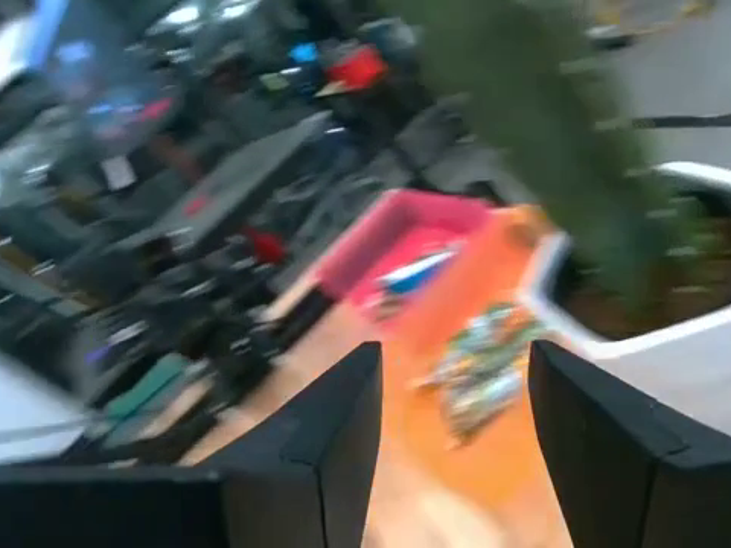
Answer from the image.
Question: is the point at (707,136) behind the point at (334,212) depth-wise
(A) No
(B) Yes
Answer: (A)

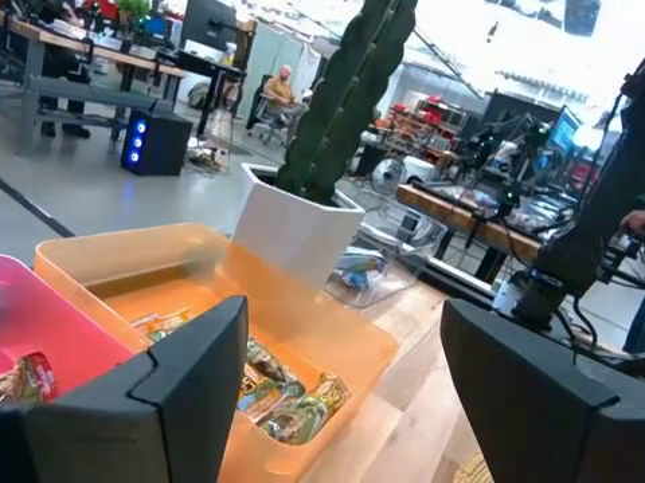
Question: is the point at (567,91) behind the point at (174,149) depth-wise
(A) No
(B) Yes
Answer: (B)

